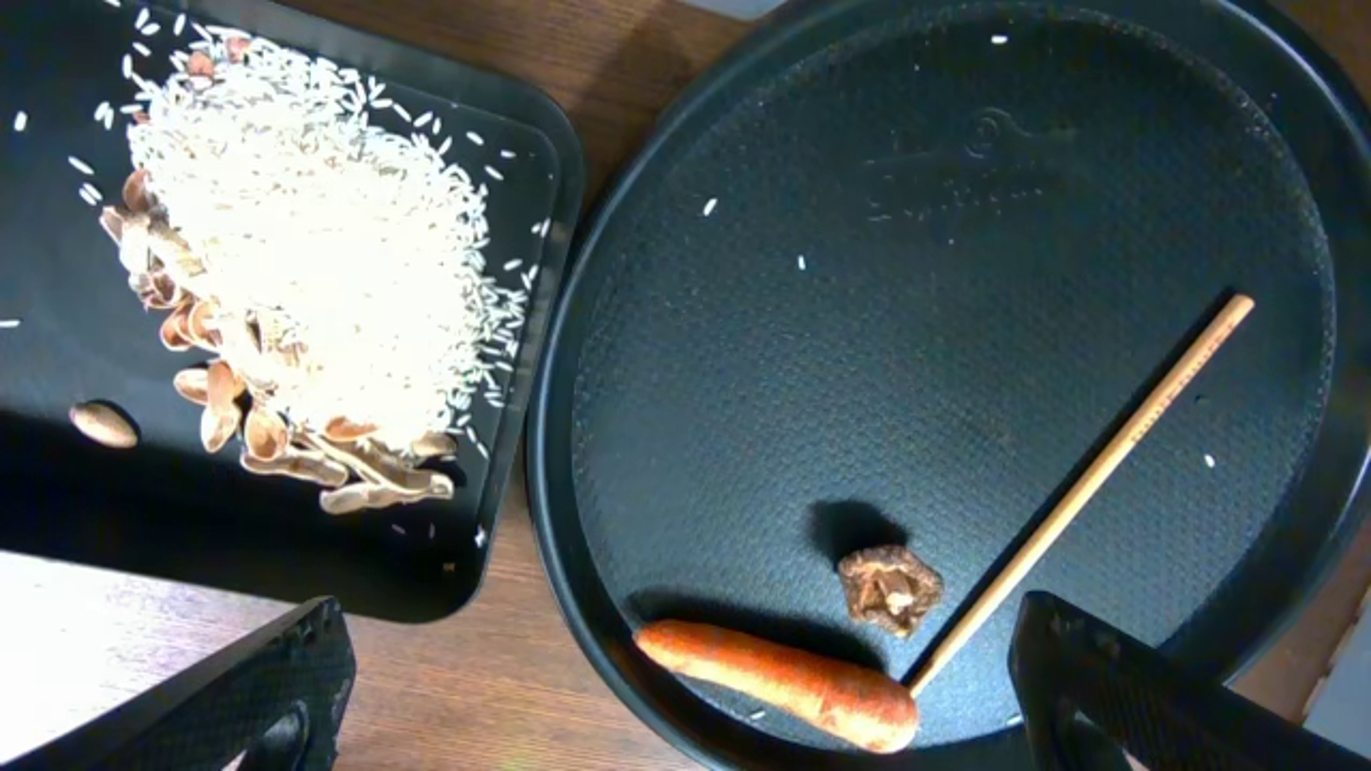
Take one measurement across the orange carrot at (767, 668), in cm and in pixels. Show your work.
Physical span: about 12.2 cm
Opposite edges: (655, 623), (916, 728)
Span in pixels = sqrt((916 - 655)^2 + (728 - 623)^2) = 281 px
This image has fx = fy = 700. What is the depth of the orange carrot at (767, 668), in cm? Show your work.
Distance = focal length * physical span / span in pixels = 700 * 12.2 / 281 = 30.4 cm
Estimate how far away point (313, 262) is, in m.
0.238
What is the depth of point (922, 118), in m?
0.257
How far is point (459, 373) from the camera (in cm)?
26.2
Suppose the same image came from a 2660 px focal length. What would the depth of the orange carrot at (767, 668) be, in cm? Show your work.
Distance = focal length * physical span / span in pixels = 2660 * 12.2 / 281 = 115.5 cm
